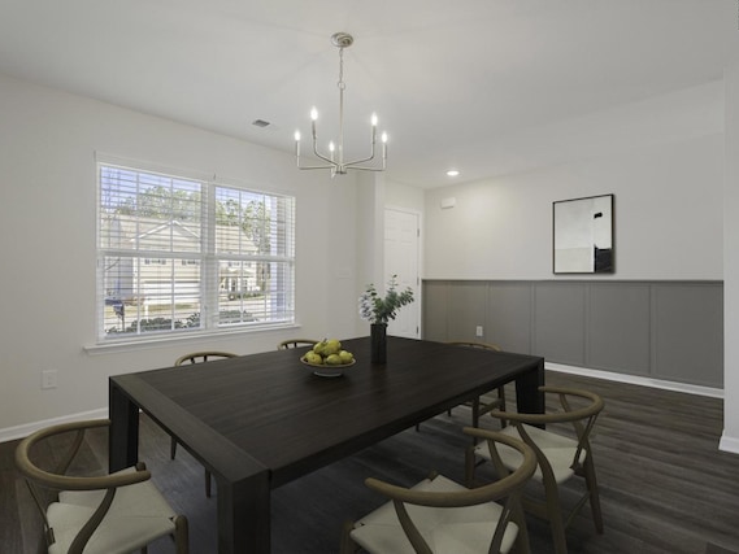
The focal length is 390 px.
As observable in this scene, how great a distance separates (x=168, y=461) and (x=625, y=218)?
4907 millimetres

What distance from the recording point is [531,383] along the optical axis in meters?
2.17

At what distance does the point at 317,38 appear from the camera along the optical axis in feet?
7.55

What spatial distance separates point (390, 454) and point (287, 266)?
2515 millimetres

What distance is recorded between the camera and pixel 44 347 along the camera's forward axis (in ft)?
9.70

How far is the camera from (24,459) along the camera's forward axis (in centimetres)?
110

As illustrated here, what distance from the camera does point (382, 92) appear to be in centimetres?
295

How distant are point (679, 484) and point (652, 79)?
2648 mm

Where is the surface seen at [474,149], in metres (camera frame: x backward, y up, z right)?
(-4.27, 1.41, 1.17)

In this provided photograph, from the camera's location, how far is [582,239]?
15.1 feet

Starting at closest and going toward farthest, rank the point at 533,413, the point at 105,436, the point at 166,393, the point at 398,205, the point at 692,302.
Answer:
the point at 166,393
the point at 533,413
the point at 105,436
the point at 692,302
the point at 398,205

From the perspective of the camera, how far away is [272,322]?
4.32 meters

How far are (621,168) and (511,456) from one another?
402 cm

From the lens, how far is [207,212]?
381 centimetres

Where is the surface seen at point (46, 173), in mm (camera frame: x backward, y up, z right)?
(-2943, 771, -2395)

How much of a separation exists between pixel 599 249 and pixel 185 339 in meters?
4.58

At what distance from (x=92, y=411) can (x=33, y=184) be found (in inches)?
70.6

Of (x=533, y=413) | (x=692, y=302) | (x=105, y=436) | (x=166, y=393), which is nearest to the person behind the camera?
(x=166, y=393)

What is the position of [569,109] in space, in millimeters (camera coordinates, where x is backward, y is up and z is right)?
(-3173, 1394, 1667)

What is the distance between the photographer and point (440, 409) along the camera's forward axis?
1531 millimetres

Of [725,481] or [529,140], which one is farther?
[529,140]

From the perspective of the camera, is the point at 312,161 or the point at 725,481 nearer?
the point at 725,481

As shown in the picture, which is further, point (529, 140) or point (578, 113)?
point (529, 140)
